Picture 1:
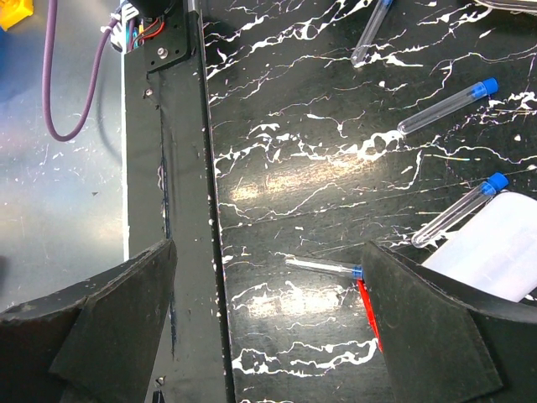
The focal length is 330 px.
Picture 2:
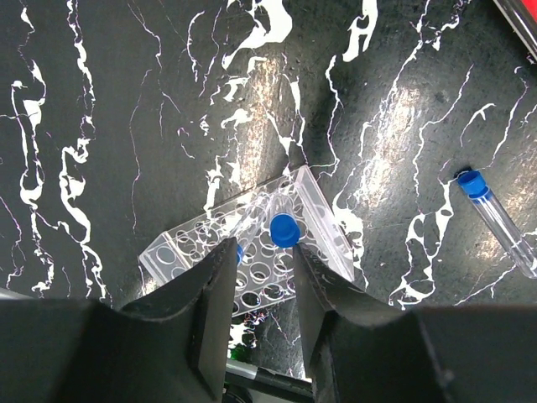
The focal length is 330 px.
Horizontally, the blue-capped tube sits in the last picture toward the right.
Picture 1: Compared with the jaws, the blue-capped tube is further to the right in the image.
